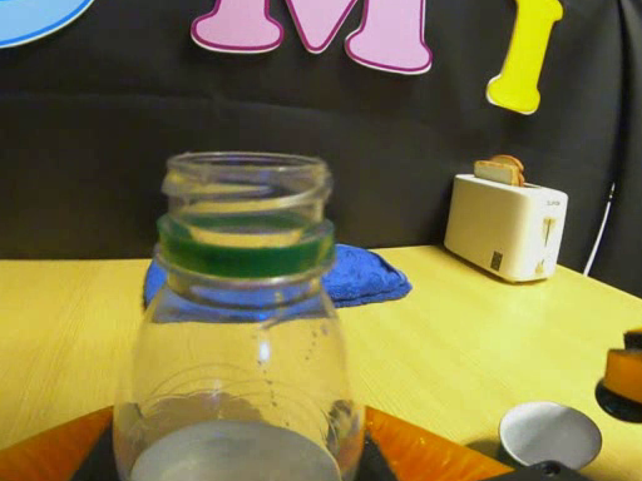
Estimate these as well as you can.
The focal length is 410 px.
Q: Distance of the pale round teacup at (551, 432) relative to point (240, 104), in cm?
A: Close to 53.8cm.
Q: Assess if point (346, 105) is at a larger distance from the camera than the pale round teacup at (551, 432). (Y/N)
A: Y
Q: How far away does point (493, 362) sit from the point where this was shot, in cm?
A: That's 40.2cm.
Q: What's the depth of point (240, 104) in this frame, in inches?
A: About 19.8in.
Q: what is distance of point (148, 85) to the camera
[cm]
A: Close to 43.8cm.
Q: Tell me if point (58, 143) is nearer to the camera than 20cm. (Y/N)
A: N
